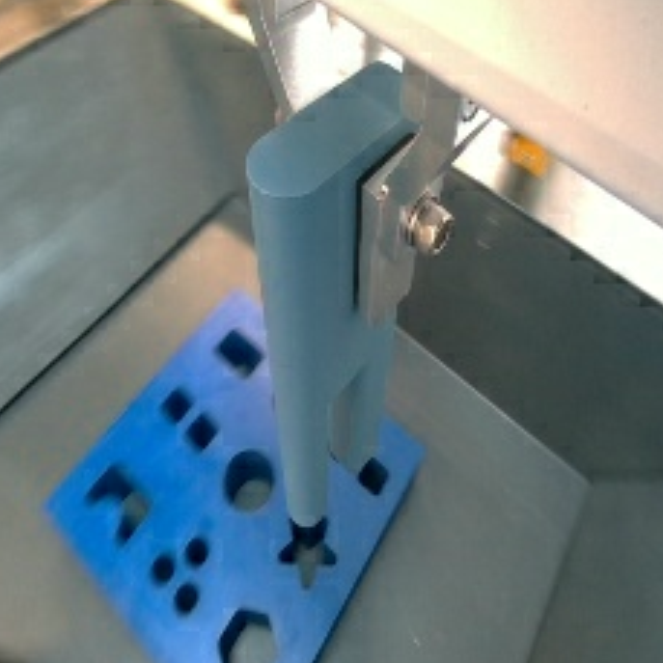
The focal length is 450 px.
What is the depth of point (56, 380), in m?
0.472
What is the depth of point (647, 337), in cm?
36.3
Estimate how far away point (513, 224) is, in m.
0.398
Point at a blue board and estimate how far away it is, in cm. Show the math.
Pixel: (178, 513)
Edge pixels: (119, 420), (339, 608)
Size in the image = √((339 - 119)² + (608 - 420)²) = 289 px
True size ≈ 22.5 cm
Distance = focal length · true size / size in the image = 450 · 22.5 / 289 = 35.0 cm
